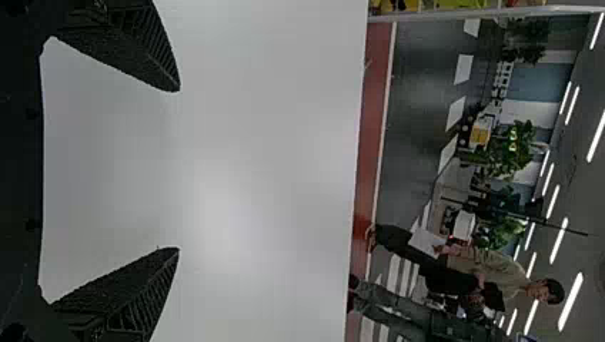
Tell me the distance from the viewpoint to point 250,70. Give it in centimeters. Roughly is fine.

about 32 centimeters

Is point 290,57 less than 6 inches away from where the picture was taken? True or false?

false

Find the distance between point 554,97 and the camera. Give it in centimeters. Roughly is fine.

about 759 centimeters

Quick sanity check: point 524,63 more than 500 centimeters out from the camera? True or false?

true

